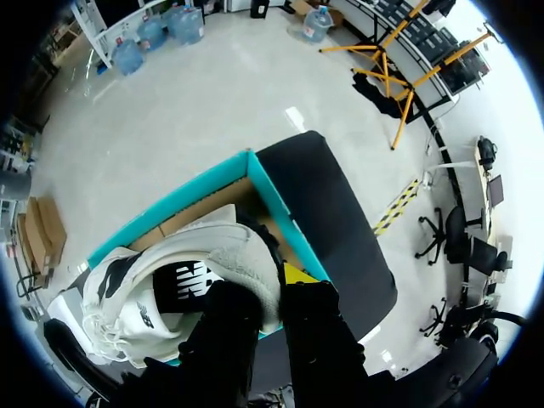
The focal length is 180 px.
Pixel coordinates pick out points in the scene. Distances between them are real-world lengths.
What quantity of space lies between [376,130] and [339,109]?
438 millimetres

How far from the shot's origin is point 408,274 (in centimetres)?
138.5

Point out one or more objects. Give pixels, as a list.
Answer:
- white shoe [229,252]
- white mesh sneaker [161,280]

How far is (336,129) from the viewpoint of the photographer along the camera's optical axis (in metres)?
1.36

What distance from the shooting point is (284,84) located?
4.346 feet

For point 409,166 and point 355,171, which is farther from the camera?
point 409,166

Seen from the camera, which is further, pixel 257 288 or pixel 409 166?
pixel 409 166

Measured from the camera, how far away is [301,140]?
1.493 ft

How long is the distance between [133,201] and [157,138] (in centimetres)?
51.1

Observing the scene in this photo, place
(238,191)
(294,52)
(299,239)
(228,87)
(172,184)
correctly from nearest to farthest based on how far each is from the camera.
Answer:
(299,239) → (238,191) → (172,184) → (228,87) → (294,52)

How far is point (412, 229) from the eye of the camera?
142.8cm

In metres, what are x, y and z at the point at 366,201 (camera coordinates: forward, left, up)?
(1.353, -0.772, -0.005)

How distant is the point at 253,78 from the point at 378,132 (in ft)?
4.14

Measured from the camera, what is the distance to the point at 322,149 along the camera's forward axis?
0.46 m

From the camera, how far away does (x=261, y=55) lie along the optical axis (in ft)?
4.33

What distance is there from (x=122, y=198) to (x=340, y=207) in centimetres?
146.2

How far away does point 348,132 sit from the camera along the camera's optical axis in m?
1.38

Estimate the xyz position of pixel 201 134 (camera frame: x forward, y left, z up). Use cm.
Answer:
(117.8, 52.9, 47.9)
